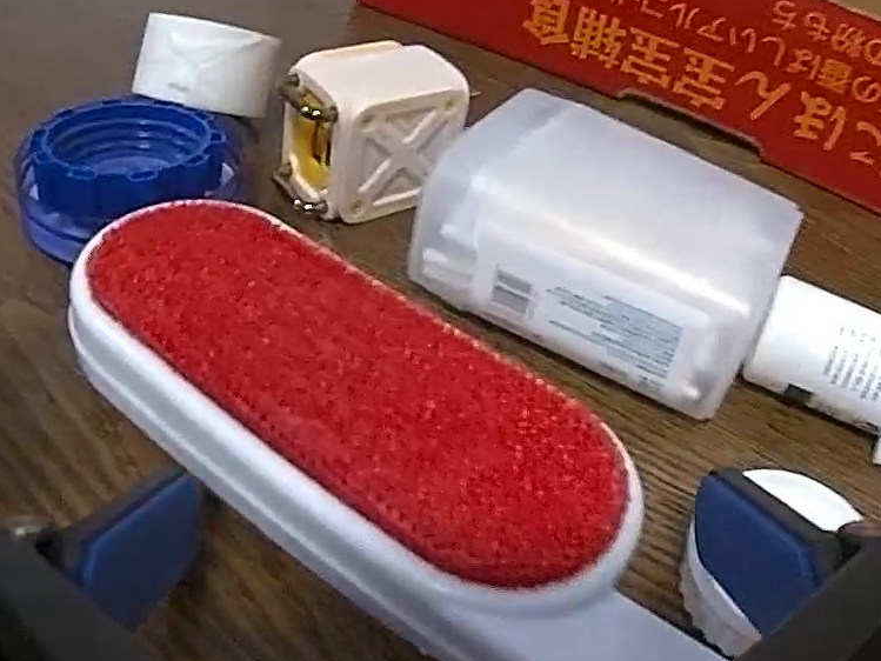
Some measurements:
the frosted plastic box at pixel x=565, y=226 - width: 82 millimetres.
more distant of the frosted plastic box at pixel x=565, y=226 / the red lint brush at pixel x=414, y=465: The frosted plastic box.
